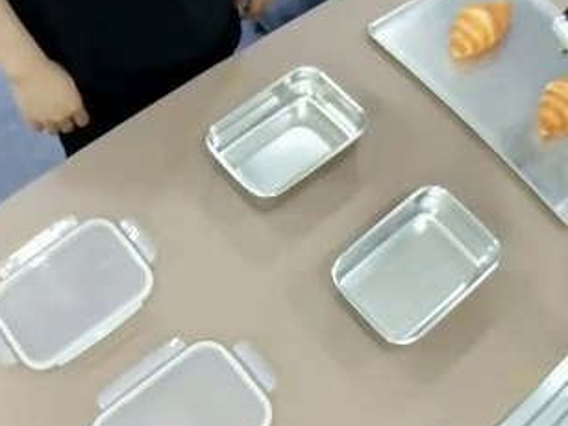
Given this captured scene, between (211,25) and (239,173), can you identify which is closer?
(239,173)

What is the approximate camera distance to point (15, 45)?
0.772 meters

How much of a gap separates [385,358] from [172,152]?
37.6cm

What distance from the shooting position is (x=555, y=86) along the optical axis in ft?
2.934

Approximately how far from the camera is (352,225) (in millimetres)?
830

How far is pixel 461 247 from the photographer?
811 millimetres

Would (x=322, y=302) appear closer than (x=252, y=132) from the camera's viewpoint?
Yes

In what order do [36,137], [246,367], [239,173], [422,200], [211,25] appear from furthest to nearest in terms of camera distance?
[36,137]
[211,25]
[239,173]
[422,200]
[246,367]

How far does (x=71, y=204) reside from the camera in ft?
2.715

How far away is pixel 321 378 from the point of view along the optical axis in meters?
0.744

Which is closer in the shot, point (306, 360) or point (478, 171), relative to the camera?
point (306, 360)

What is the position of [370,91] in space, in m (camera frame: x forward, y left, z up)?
(0.924, -0.122, 0.169)

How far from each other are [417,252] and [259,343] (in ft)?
0.732

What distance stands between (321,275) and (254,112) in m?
0.229

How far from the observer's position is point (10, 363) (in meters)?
0.731

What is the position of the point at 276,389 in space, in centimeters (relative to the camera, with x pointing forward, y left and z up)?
(73.6, 0.7, -19.8)

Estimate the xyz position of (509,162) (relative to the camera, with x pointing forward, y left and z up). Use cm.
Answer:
(87.6, -30.6, 7.2)

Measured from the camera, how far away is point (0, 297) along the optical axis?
0.762m

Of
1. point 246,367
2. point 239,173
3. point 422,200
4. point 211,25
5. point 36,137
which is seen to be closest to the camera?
point 246,367

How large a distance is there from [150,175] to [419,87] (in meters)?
0.392

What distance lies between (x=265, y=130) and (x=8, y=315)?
40.4 cm

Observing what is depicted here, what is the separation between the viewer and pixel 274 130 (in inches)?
34.92

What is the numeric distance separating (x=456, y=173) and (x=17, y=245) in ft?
1.884
